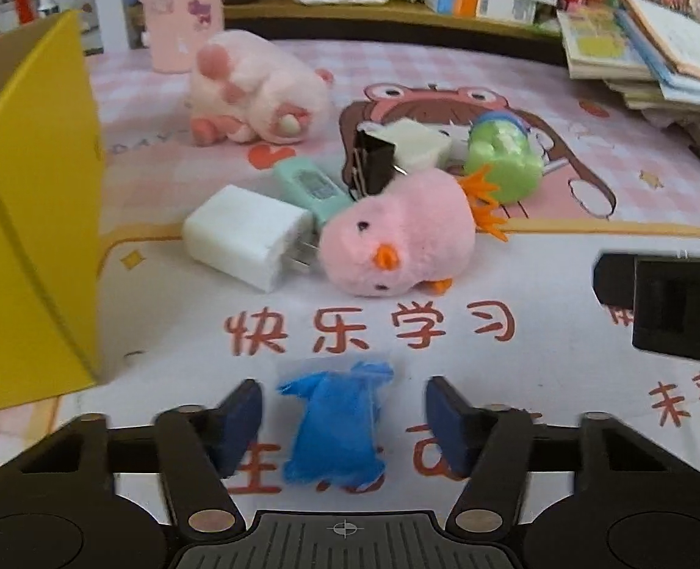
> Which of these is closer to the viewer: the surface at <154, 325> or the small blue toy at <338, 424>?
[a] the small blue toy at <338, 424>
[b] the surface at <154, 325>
a
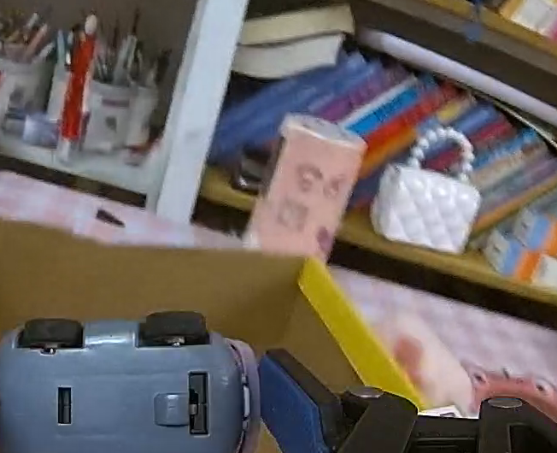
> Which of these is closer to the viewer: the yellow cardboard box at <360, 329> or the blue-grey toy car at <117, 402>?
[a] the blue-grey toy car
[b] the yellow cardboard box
a
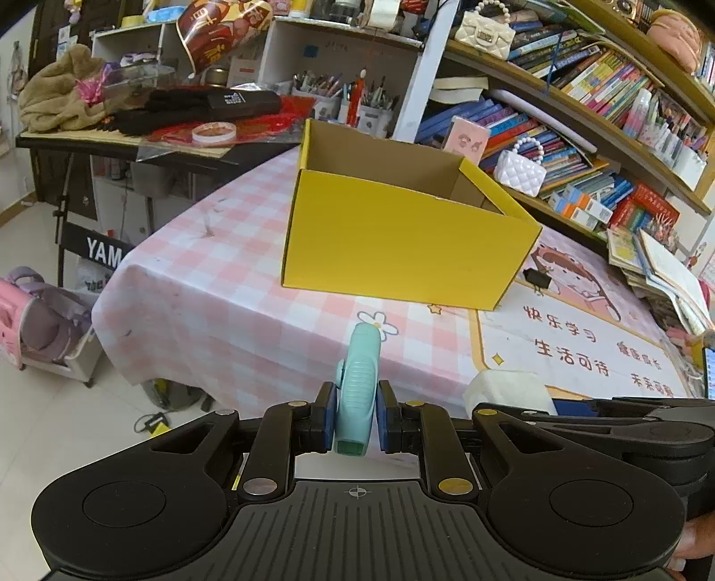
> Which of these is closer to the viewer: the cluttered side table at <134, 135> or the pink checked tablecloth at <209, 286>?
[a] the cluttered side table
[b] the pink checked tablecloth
b
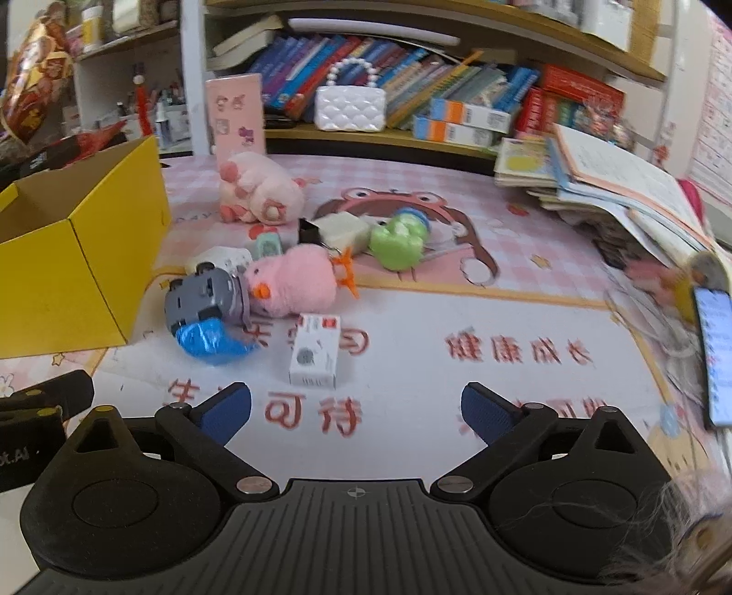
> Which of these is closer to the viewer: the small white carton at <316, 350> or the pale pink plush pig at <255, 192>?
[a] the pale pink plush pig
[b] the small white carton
b
